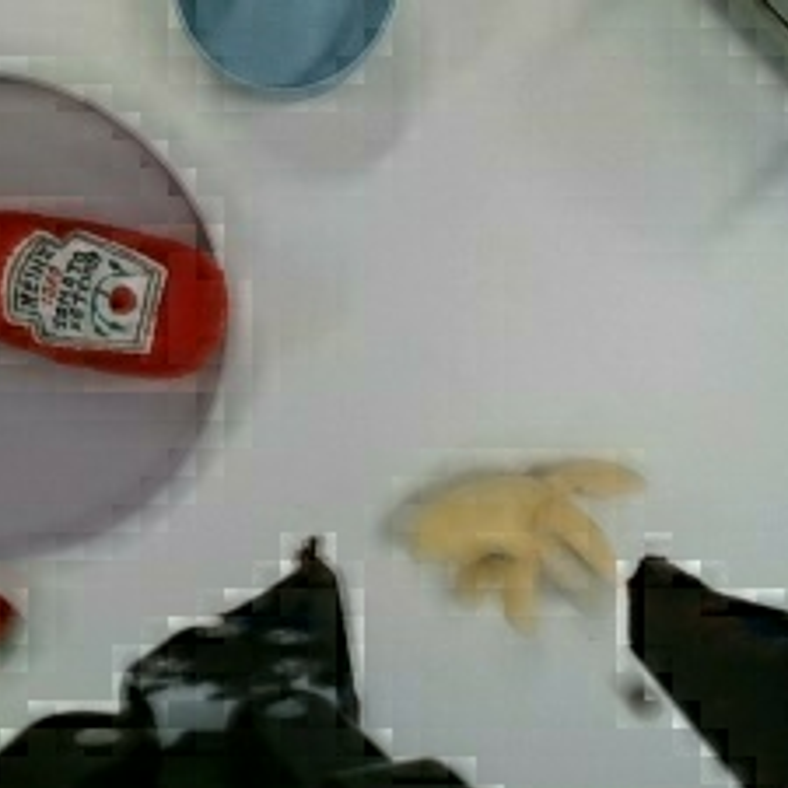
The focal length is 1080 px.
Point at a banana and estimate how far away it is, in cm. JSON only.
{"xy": [513, 527], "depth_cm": 59.3}
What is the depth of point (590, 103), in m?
0.590
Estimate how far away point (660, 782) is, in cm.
59.7
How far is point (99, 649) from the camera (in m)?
0.591
